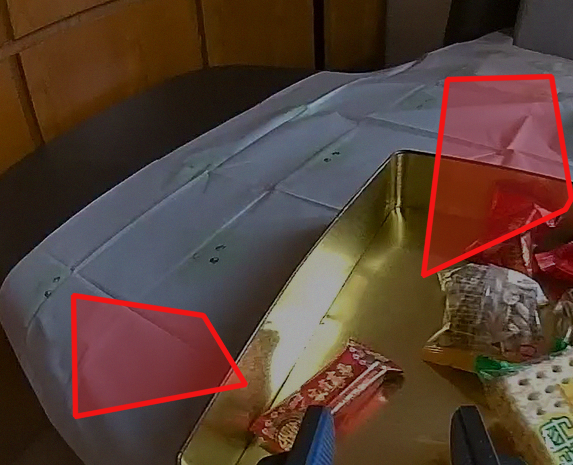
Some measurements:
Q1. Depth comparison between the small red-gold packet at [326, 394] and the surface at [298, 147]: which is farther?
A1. The surface at [298, 147].

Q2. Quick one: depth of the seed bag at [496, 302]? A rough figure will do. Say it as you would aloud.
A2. Two hundred twenty-two millimetres.

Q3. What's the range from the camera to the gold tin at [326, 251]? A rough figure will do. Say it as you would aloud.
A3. Two hundred sixty-one millimetres.

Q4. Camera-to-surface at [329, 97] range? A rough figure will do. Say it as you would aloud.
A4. Five hundred seventy-one millimetres.

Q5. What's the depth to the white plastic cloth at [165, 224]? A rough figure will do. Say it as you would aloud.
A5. Three hundred eighty-seven millimetres.

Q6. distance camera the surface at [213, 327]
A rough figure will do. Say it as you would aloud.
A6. Two hundred eighty-three millimetres.

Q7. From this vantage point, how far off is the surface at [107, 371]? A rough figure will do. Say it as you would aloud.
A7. Two hundred sixty-seven millimetres.

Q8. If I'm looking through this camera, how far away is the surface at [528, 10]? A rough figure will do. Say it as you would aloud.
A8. Eight hundred sixty millimetres.

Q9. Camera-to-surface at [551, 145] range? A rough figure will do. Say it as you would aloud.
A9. Four hundred eighteen millimetres.

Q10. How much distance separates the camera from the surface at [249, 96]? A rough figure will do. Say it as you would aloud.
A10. Six hundred thirty-nine millimetres.

